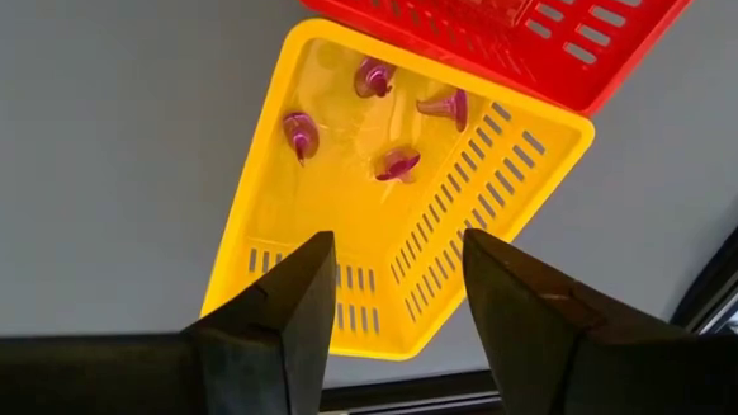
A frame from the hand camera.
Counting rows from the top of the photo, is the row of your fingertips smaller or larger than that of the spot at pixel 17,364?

smaller

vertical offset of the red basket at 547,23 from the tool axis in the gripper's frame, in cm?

5.8 up

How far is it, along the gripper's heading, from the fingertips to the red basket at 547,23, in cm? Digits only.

8.1

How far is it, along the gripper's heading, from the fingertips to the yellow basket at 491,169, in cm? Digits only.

8.1

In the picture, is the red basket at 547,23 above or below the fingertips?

above

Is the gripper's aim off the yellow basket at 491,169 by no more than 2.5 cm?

no

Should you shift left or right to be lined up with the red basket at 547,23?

right

